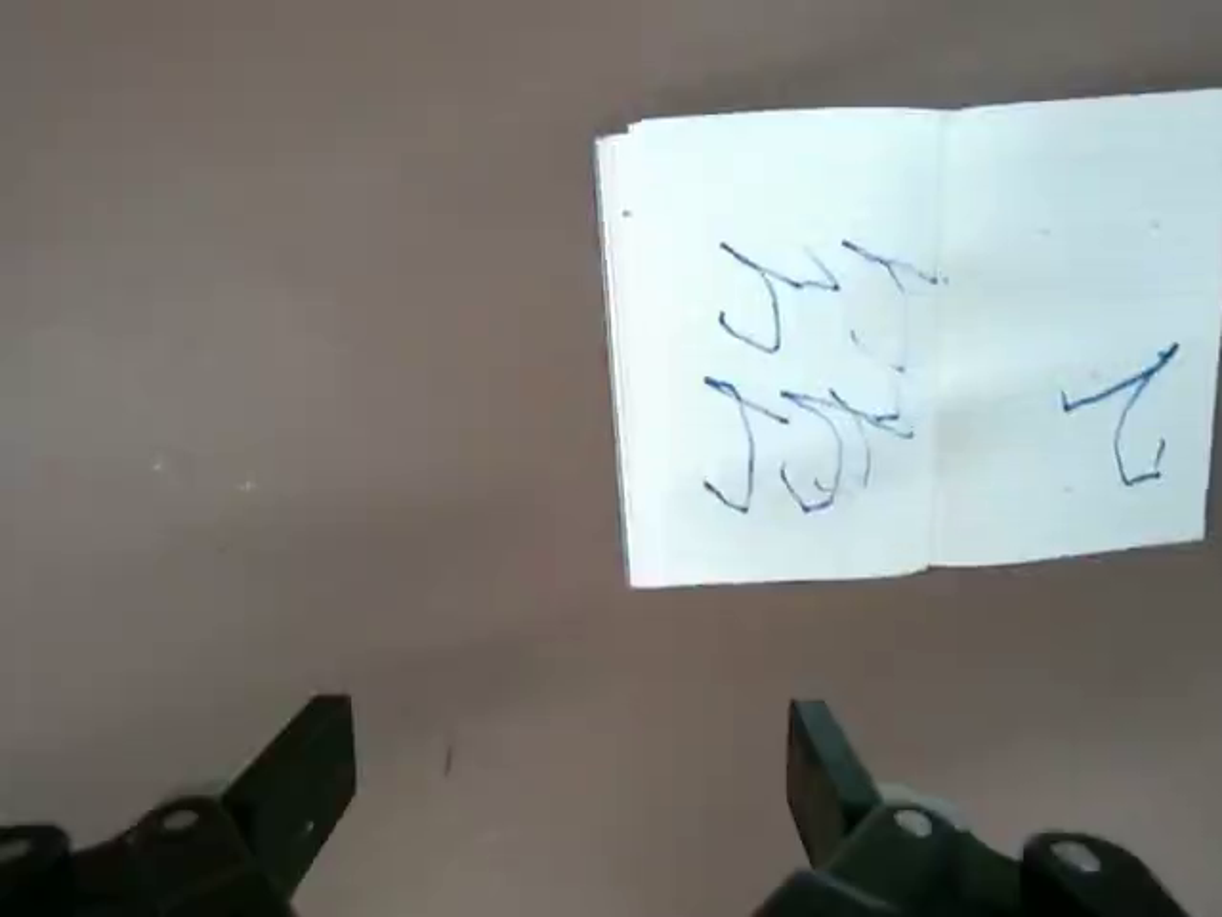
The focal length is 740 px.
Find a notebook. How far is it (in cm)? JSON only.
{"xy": [913, 339], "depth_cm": 33.6}
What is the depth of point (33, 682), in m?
0.383
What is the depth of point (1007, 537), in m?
0.359
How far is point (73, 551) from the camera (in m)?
0.367
